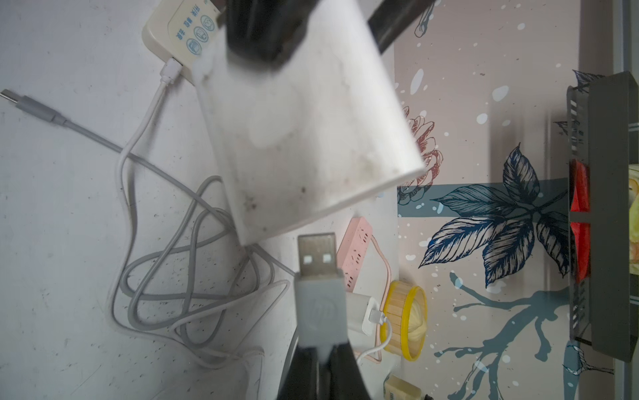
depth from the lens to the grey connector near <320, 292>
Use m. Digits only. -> 0.069
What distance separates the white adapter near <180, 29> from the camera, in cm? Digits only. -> 19.6
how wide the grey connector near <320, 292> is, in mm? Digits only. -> 15
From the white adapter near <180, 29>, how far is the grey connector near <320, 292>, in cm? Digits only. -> 24.1
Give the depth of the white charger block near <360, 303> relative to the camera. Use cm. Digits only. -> 32.8
